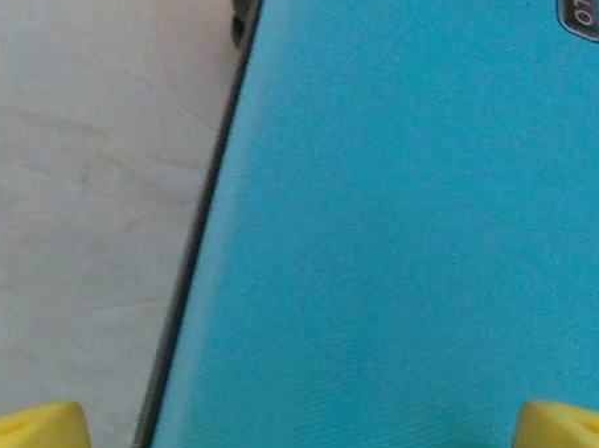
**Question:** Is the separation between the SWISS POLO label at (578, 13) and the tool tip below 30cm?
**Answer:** Yes.

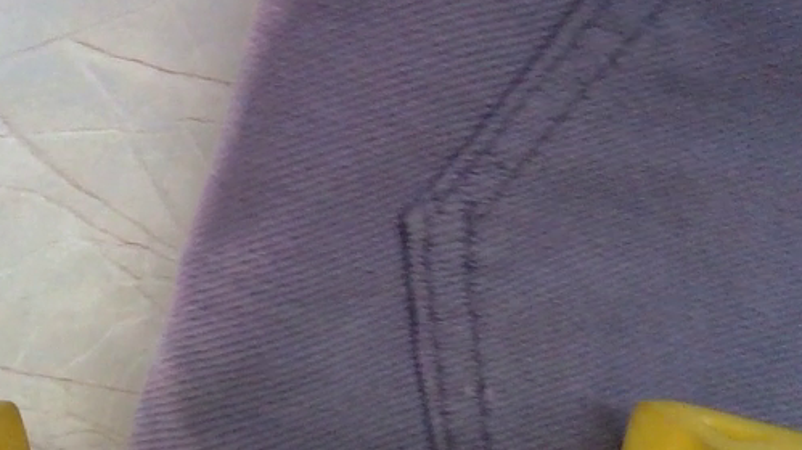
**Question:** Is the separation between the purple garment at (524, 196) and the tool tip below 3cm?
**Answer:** No.

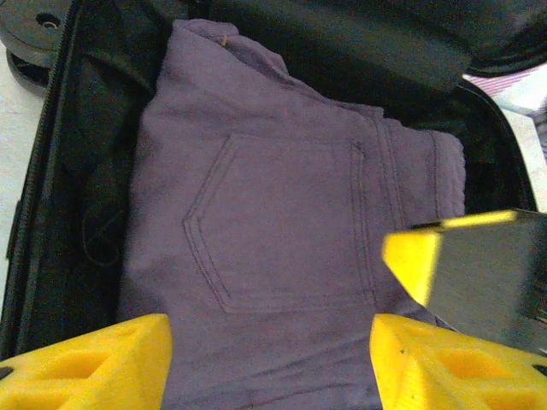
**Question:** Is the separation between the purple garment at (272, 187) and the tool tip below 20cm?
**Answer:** Yes.

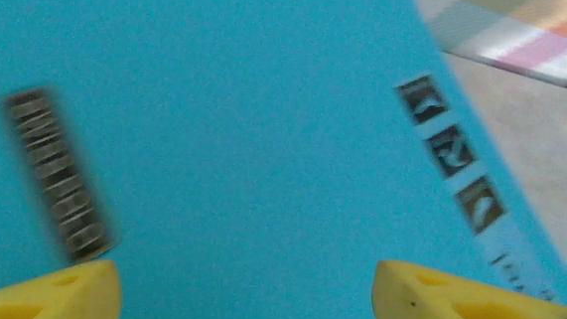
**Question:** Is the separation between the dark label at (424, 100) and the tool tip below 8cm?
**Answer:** No.

